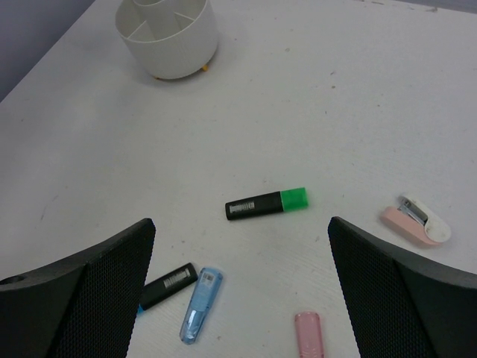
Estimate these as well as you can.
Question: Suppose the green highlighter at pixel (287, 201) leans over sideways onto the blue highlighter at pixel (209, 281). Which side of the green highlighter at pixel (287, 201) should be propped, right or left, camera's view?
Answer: Left

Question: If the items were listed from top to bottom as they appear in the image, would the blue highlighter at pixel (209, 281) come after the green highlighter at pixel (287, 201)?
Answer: Yes

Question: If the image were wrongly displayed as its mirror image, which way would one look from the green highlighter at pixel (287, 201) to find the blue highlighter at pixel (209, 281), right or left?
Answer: Right

